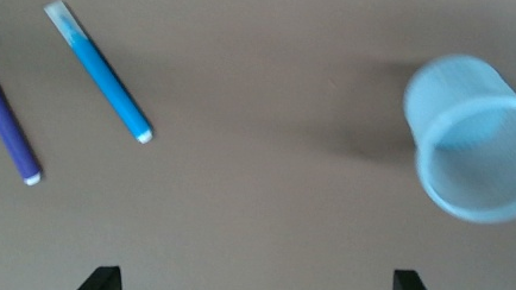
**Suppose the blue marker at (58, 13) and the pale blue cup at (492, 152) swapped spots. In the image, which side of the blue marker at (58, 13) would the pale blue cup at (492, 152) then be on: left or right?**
left

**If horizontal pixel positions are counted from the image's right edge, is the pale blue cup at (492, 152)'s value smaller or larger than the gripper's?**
smaller

